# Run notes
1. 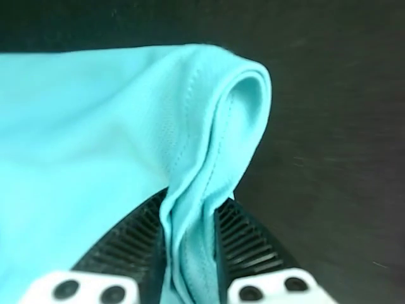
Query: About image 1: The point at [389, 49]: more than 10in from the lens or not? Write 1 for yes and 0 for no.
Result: 0
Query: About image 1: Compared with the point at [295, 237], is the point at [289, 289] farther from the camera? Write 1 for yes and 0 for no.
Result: 0
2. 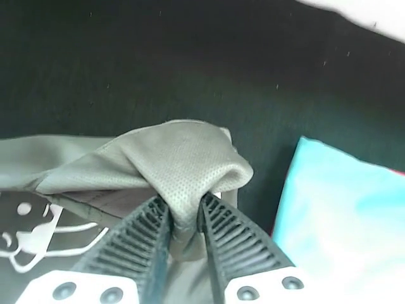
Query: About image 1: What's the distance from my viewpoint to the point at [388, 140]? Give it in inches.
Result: approximately 6in
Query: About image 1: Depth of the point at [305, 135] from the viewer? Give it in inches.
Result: approximately 6in
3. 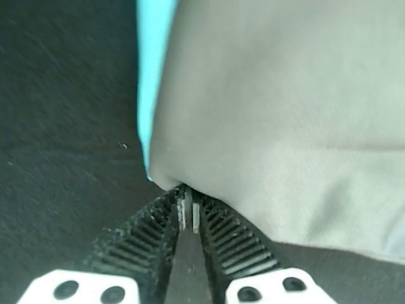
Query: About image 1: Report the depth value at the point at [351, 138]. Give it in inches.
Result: approximately 6in
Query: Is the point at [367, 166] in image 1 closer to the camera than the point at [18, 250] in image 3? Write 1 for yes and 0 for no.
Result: 1
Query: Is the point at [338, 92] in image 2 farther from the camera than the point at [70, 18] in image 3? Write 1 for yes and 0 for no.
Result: 1
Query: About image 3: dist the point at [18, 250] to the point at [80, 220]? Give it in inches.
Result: approximately 2in
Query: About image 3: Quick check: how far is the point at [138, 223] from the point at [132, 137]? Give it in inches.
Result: approximately 2in
